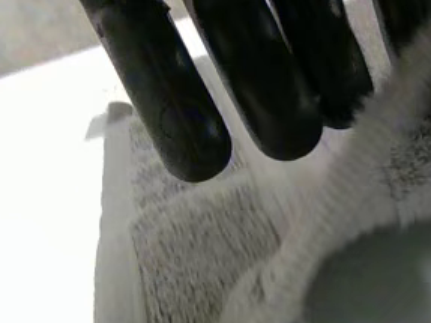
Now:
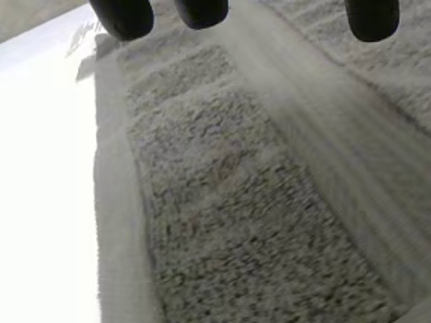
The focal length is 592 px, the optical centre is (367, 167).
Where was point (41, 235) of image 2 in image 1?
[31, 310]
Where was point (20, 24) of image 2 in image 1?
[37, 55]
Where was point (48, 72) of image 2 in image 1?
[60, 116]
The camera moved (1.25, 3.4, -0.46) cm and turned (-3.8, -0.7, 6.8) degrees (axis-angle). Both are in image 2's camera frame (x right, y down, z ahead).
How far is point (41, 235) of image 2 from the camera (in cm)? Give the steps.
Match in image 1: (31, 310)
Lens distortion: small
Corrected for the turn = (31, 310) rotated by (3.8, 0.7, -6.8) degrees = (62, 306)
Shift in y = 306 − 235 = 71 px
Pixels from centre = 306 − 167 = 139 px
Depth = (focal length × move down − pixels from centre × move ahead) ÷ shift = (592 × 3.4 − 139 × (-0.46)) ÷ 71 = (2012.8 − (-63.94)) ÷ 71 = 2076.74 ÷ 71 = 29.2 cm
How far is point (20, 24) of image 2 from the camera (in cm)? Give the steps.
Match in image 1: (37, 55)
Lens distortion: too large to triangulate
Depth ≈ 60.1 cm
